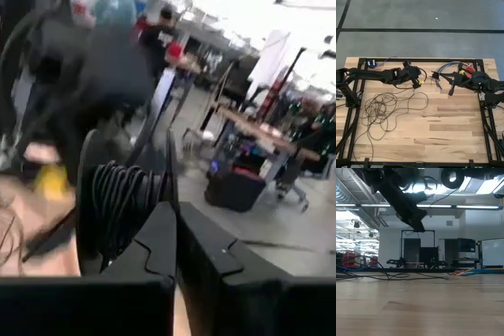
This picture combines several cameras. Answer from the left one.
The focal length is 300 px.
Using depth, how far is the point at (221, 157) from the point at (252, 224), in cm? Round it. ~95 cm
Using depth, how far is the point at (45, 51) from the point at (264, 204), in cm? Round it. ~366 cm
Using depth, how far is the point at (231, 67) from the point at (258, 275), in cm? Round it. ~411 cm
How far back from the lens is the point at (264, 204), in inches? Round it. 144 in from the camera.
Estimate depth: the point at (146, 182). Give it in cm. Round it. Around 12 cm.
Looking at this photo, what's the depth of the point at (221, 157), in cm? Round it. It's about 365 cm away.
